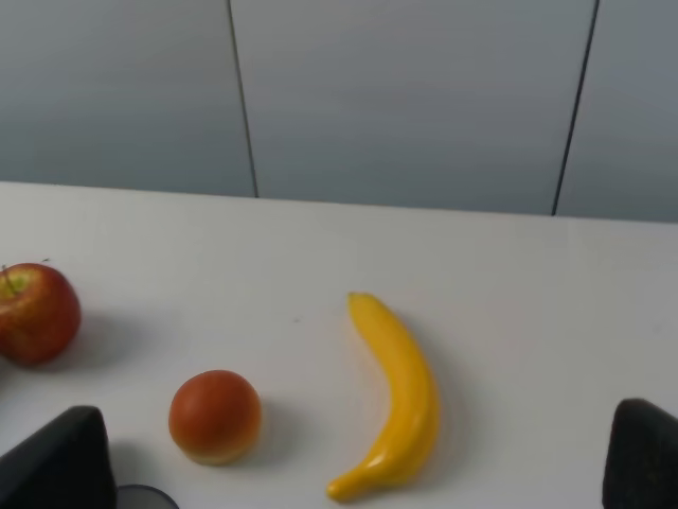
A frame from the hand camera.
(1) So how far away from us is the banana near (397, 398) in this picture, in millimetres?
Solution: 480 millimetres
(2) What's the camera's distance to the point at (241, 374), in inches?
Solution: 21 inches
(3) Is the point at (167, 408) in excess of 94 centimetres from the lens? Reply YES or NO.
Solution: NO
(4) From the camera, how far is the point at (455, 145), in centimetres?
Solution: 74 centimetres
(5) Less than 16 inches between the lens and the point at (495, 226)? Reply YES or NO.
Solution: NO
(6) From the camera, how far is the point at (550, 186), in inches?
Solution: 30 inches
